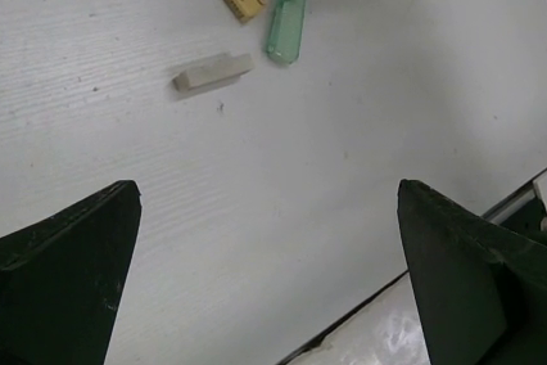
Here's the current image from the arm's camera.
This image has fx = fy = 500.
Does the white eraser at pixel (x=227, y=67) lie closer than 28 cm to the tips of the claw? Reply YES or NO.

YES.

